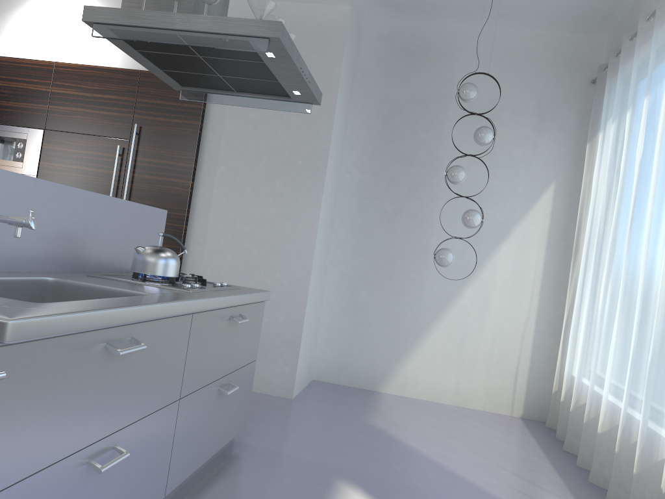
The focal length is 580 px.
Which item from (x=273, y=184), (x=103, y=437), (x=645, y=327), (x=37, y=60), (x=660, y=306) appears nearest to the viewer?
(x=103, y=437)

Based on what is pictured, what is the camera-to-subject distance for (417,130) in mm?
5406

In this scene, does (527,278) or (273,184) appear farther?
(527,278)

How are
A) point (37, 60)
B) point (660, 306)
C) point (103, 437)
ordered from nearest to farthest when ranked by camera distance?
1. point (103, 437)
2. point (660, 306)
3. point (37, 60)

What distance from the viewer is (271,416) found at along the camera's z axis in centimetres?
403

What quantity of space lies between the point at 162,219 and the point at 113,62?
7.27 ft

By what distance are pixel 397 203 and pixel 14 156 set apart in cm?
343

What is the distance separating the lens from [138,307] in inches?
72.5

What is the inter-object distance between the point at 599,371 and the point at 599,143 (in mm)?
1838

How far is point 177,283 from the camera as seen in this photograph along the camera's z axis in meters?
2.88

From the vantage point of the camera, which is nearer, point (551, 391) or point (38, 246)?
point (38, 246)

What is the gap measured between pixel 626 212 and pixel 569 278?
116cm

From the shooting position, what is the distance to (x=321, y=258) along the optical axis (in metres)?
4.99

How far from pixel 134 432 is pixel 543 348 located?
4.08m

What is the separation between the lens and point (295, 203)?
184 inches

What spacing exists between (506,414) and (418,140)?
2621 millimetres

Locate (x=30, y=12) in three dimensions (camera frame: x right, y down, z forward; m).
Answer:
(-2.69, -2.11, 5.13)

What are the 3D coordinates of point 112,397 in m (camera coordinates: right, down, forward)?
(-0.69, 0.47, 1.81)

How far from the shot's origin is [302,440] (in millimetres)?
3607

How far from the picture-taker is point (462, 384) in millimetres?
5243

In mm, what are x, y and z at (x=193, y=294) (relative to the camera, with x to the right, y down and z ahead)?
(-597, 194, 2479)

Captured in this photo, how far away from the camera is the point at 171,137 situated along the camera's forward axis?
4796 millimetres

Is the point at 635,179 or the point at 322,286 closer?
the point at 635,179
